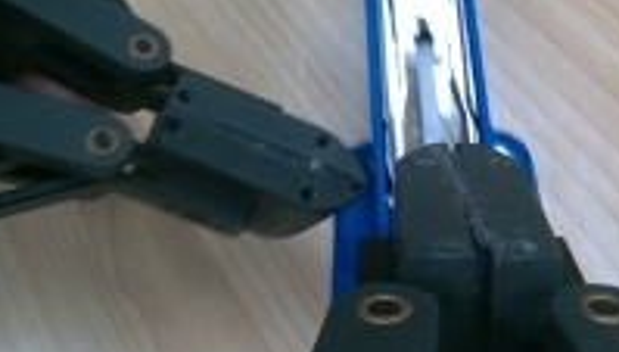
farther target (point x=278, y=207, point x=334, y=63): point x=334, y=63
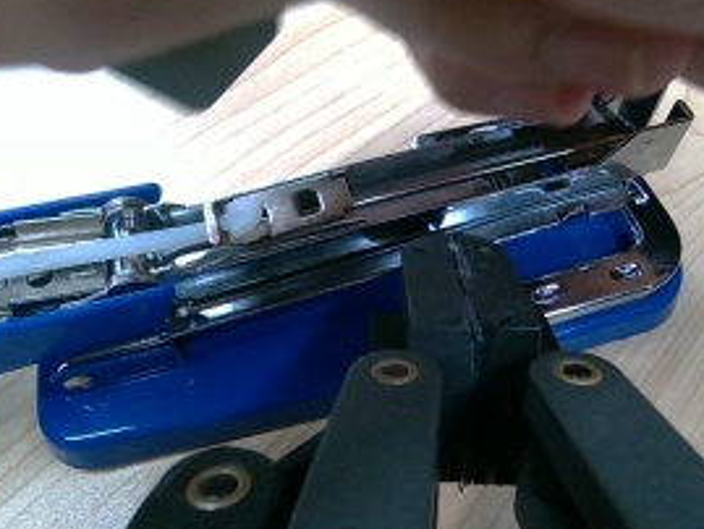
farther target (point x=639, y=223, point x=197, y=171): point x=197, y=171
